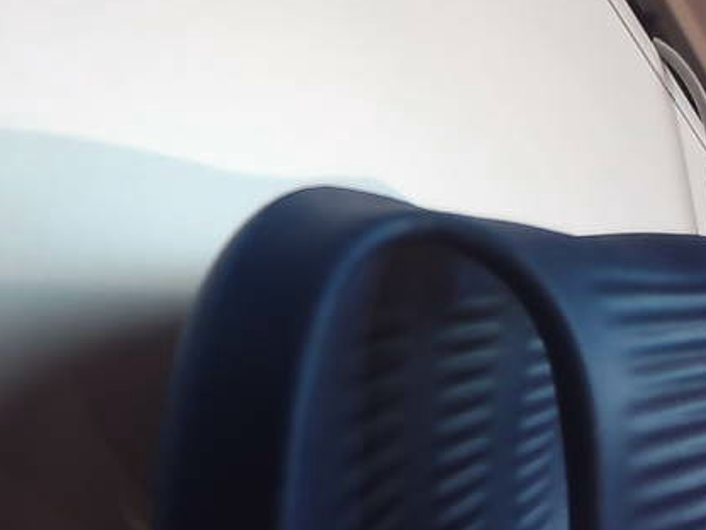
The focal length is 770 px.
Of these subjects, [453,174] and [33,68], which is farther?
[453,174]

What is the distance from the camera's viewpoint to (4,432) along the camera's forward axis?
13.0 centimetres

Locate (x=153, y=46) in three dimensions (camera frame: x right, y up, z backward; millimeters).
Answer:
(-44, 48, -166)

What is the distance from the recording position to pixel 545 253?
0.104 m

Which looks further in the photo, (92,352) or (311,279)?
(92,352)

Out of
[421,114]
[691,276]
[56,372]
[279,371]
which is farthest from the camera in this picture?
[421,114]

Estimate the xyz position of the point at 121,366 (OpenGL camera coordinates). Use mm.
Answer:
(-46, -20, -150)

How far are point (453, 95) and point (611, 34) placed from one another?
0.620 ft

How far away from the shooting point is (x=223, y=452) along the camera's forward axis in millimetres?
85

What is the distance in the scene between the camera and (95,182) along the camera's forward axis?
0.494 feet

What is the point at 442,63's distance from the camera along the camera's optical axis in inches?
10.58

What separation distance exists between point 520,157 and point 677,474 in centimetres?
22.2

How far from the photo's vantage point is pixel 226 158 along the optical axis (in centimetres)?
18.0

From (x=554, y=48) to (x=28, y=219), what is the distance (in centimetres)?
27.6

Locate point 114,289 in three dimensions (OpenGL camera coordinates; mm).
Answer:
(-48, -5, -151)

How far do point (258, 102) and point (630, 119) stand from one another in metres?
0.296

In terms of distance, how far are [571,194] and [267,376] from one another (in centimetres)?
28.5

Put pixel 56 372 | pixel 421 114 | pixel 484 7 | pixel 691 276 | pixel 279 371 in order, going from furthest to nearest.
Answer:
pixel 484 7, pixel 421 114, pixel 56 372, pixel 691 276, pixel 279 371

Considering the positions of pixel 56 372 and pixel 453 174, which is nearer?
pixel 56 372

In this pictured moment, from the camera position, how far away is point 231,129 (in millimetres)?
183

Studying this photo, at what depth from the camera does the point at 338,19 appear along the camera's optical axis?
223mm

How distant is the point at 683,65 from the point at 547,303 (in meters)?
0.439

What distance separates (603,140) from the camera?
1.278 ft
